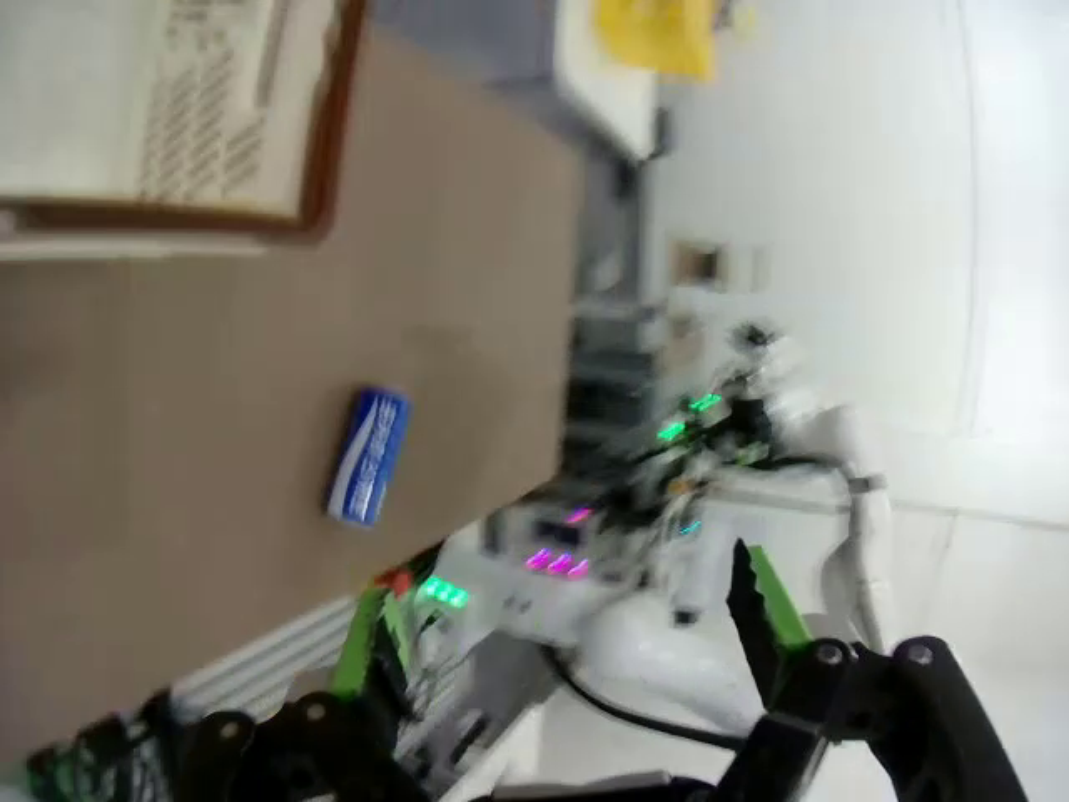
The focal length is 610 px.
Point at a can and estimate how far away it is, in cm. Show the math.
Location: (368, 455)
Edges: (349, 521), (386, 390)
Size in the image = √((386 - 349)² + (521 - 390)²) = 136 px
True size ≈ 12.9 cm
Distance from the camera = focal length · true size / size in the image = 610 · 12.9 / 136 = 57.9 cm
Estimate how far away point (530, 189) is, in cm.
85.6
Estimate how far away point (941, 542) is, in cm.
332.5
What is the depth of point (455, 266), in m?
0.706
